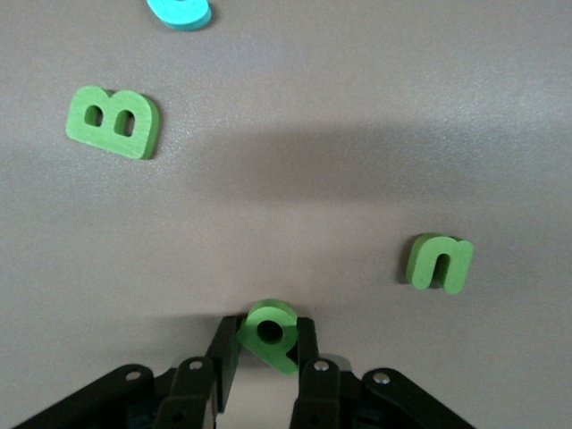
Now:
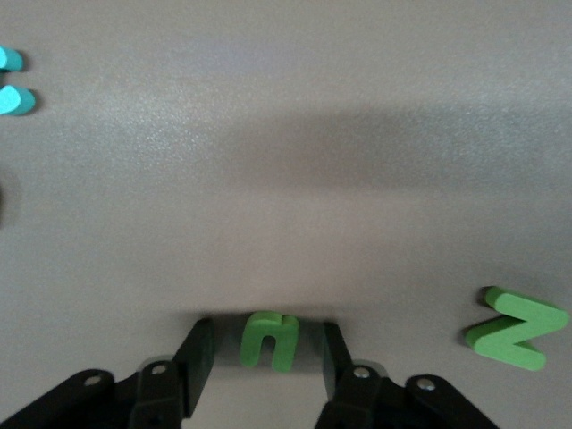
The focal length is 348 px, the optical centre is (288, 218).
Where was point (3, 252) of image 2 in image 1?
[160, 180]
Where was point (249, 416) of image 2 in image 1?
[404, 347]
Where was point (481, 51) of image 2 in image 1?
out of view
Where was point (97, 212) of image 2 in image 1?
[266, 133]
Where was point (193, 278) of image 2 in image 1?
[359, 201]
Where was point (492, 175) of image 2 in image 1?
out of view
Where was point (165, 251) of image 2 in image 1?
[333, 173]
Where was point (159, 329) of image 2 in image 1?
[320, 258]
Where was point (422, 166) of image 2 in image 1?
out of view
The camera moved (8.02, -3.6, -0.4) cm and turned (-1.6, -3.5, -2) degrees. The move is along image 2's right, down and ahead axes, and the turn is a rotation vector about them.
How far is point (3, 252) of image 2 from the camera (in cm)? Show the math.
Same point in image 1: (160, 180)
Lens distortion: small
Corrected for the turn = (160, 180) rotated by (1.6, 3.5, 2) degrees = (185, 167)
Parallax in x = 185 − 3 = 182 px
Pixels from centre = 185 − 288 = -103 px
Depth = (focal length × move right − pixels from centre × move ahead) / parallax = (348 × 8.02 − (-103) × (-0.4)) / 182 = (2790.96 − 41.2) / 182 = 2749.76 / 182 = 15.1 cm
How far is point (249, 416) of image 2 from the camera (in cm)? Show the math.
Same point in image 1: (404, 347)
Lens distortion: small
Corrected for the turn = (404, 347) rotated by (1.6, 3.5, 2) degrees = (422, 343)
Parallax in x = 422 − 249 = 173 px
Pixels from centre = 422 − 288 = 134 px
Depth = (focal length × move right − pixels from centre × move ahead) / parallax = (348 × 8.02 − 134 × (-0.4)) / 173 = (2790.96 − (-53.6)) / 173 = 2844.56 / 173 = 16.4 cm
